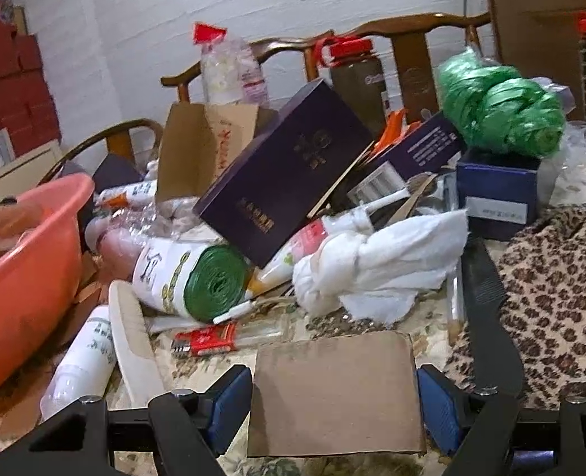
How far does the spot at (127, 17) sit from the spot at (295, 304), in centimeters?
~156.9 centimeters
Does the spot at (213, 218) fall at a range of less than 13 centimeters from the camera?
nope
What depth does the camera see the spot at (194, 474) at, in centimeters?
~6.0 centimeters
